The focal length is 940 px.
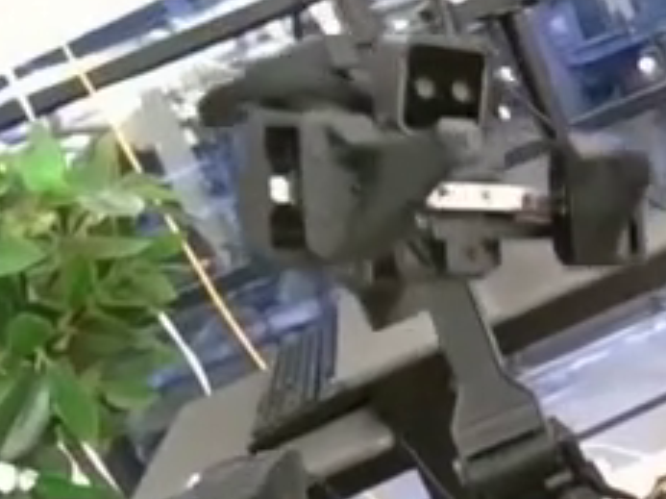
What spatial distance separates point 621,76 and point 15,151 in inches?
133.72

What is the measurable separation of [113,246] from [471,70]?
0.211 m

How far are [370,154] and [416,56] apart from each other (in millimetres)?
56

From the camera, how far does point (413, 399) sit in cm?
110.8

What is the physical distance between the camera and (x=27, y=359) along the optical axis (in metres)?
0.482

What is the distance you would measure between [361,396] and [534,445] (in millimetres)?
534

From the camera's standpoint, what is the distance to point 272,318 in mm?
3822

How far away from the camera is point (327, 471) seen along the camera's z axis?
3.562 feet

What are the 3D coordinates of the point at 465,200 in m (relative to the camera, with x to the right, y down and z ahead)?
(0.060, -0.022, 0.424)

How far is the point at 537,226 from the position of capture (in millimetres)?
439

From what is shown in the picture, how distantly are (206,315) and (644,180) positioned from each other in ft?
11.218

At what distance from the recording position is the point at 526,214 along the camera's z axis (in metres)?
0.433

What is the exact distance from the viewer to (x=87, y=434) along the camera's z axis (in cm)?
47.9

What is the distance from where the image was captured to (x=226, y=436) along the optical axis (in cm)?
132.0

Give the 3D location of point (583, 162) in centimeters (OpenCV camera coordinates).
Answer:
(11.6, -4.1, 42.7)

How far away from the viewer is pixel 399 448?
1.094 metres

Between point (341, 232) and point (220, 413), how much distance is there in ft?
3.627

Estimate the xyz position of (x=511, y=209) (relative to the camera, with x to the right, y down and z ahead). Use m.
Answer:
(0.083, -0.019, 0.431)
